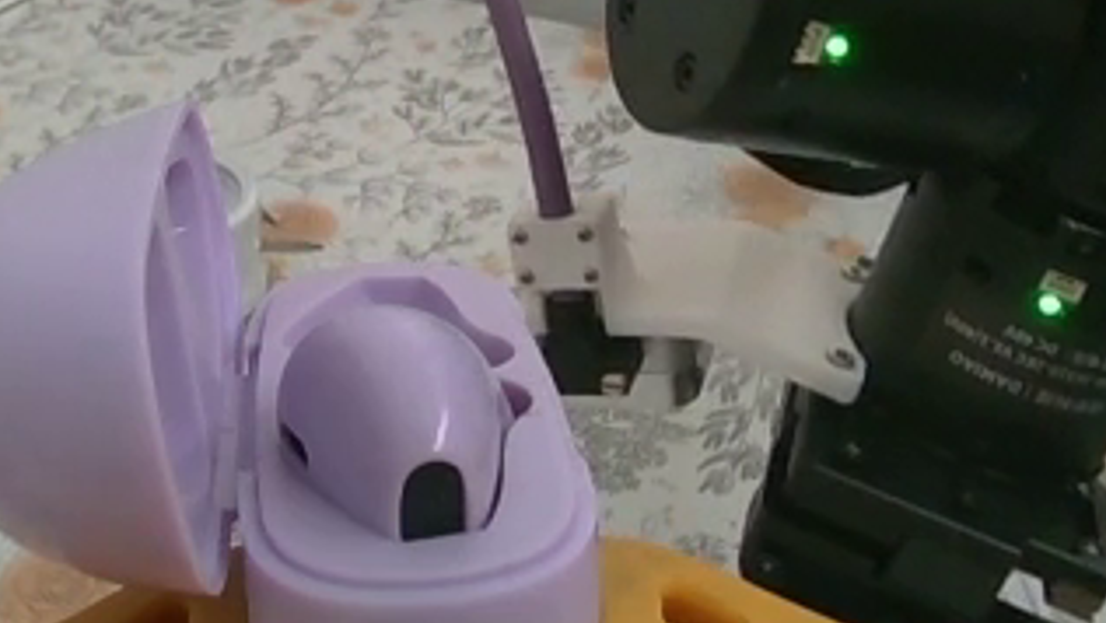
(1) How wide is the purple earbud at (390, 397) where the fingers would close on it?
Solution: Close to 0.5 inches.
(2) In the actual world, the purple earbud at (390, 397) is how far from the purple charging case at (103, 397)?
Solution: It's about 0.6 inches.
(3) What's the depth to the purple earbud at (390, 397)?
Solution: The purple earbud at (390, 397) sits about 3.0 inches away.
